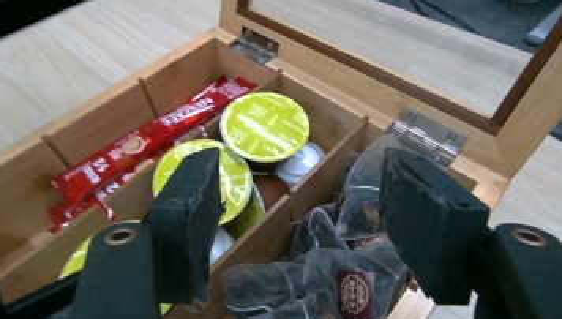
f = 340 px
### Say the depth of the spot at pixel [138, 114]. Round it. Say it as you would aloud.
twenty-five centimetres

### Please report the distance between the lens and the spot at pixel [239, 182]. Round it. Say it as you would aloud.
nineteen centimetres

### what is distance of the spot at pixel [318, 218] to the camera
Round it. Say it as you would aloud.
nineteen centimetres

### Find the difference in distance from the camera, the spot at pixel [51, 105] versus the spot at pixel [224, 59]. Round it. Say it as you would aloud.
six centimetres

